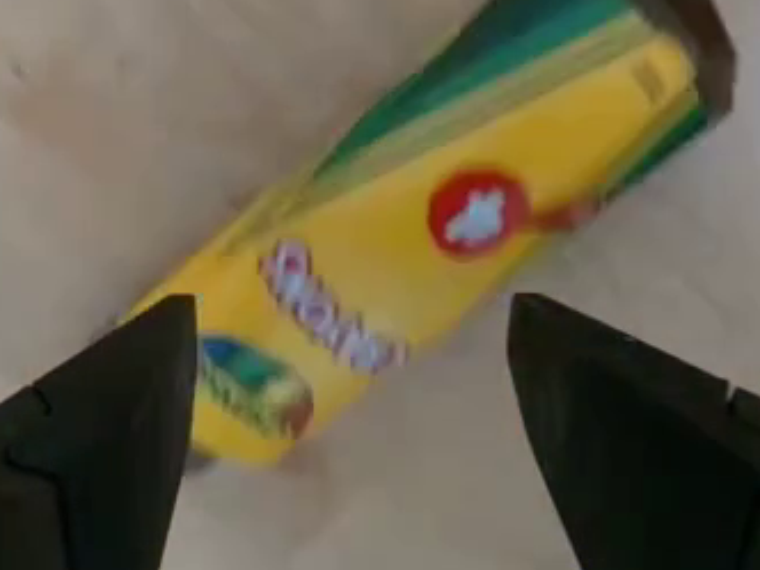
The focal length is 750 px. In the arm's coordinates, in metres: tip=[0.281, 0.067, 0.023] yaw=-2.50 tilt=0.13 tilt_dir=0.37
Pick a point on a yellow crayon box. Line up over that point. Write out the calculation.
Yellow crayon box: pixel (463, 227)
Spot straight below the gripper: (356, 297)
Error right in the picture ~ 0.016 m
Error up in the picture ~ 0.013 m
Picture right, in the arm's axes = (cos(yaw), sin(yaw)) = (cos(-2.50), sin(-2.50)) = (-0.801, -0.598)
Picture up, in the arm's axes = (-sin(yaw), cos(yaw)) = (0.598, -0.801)
Move = error right * picture right + error up * picture up = 0.016 * (-0.801, -0.598) + 0.013 * (0.598, -0.801) = (-0.005, -0.020) m
New position = tip + move = (0.281, 0.067) + (-0.005, -0.020) = (0.276, 0.047) m
Length of the move = sqrt((-0.005)**2 + (-0.020)**2) = 0.021 m
Lined up to begin with (within 0.02 m)? 0.021 >= 0.02, so no
